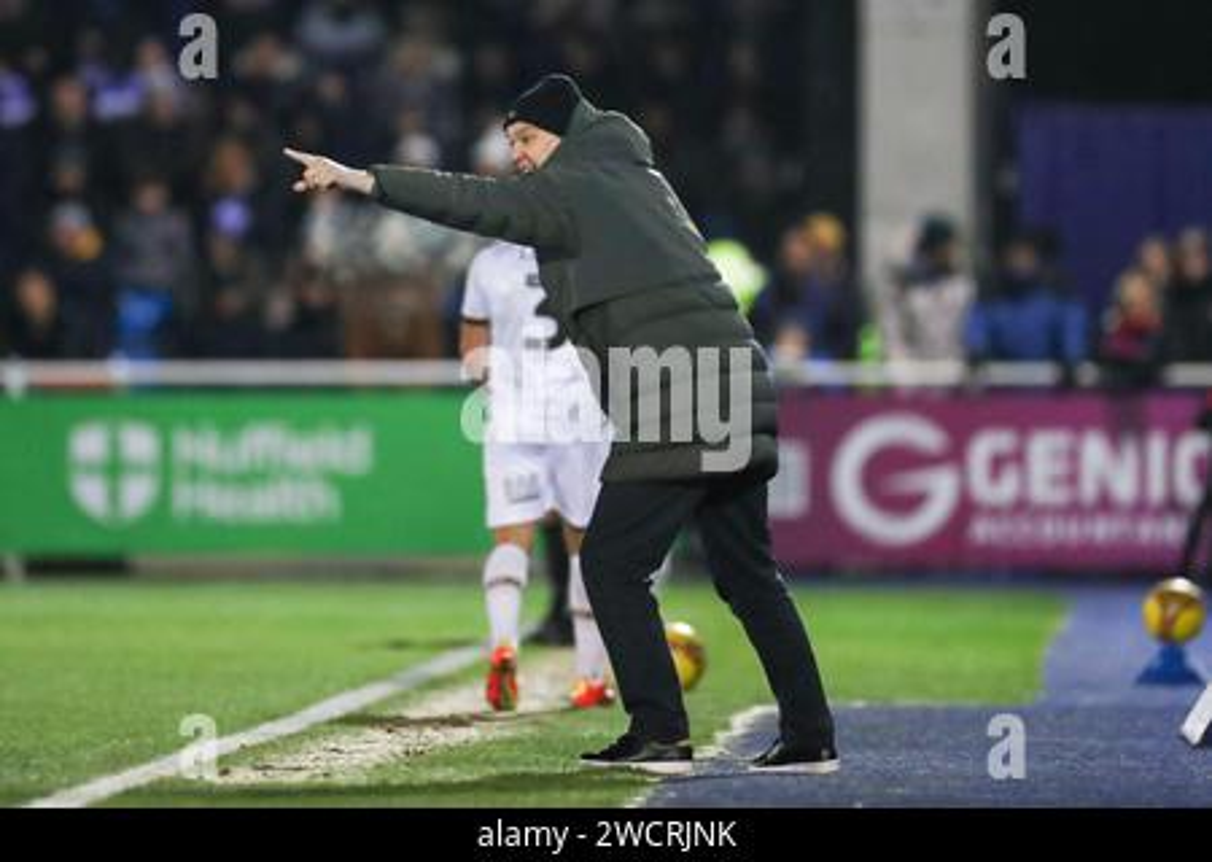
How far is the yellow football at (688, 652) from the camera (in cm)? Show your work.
Endpoints: (672, 621), (693, 689)
Actual size ≈ 29.7 cm
Apparent size = √((693 − 672)² + (689 − 621)²) = 71 px
Focal length ≈ 3390 px
Distance from the camera = focal length × actual size / apparent size = 3390 × 29.7 / 71 = 1418.1 cm
